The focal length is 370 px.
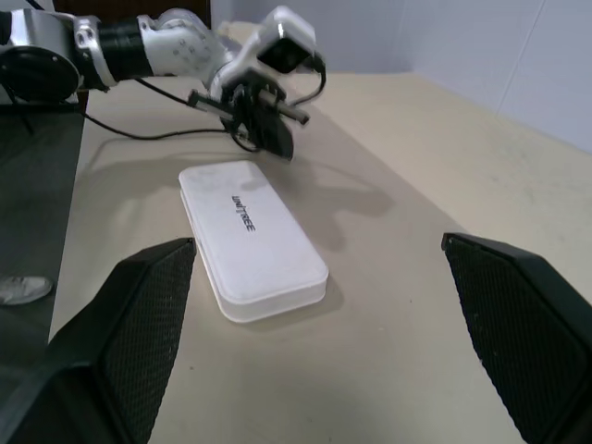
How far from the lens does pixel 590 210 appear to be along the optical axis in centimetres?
44.8

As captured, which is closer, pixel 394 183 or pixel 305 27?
pixel 305 27

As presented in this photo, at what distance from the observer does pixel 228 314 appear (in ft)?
0.84

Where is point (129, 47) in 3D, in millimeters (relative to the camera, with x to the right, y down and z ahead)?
(-155, -168, 347)

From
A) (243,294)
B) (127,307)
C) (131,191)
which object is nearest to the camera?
(127,307)

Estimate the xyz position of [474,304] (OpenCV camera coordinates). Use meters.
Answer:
(0.044, 0.020, 0.087)

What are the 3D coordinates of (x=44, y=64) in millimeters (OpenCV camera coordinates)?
(-216, -139, 316)

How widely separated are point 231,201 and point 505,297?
28.9 cm

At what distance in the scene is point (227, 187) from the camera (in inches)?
14.10

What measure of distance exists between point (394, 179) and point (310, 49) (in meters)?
0.20

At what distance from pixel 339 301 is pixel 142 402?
222 mm

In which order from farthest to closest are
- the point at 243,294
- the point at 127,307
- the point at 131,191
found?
1. the point at 131,191
2. the point at 243,294
3. the point at 127,307

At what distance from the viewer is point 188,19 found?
0.35 meters

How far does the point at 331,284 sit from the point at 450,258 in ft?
0.65

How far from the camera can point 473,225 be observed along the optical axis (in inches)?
15.33

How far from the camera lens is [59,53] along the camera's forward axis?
319 mm

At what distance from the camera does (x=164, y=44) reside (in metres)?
0.35

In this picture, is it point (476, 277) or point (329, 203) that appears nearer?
point (476, 277)

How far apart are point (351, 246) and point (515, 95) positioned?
25.78 inches

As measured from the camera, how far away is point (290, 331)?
0.25m

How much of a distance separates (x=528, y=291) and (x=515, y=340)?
11 mm

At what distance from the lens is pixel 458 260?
0.10 m

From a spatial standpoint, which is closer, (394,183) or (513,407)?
(513,407)
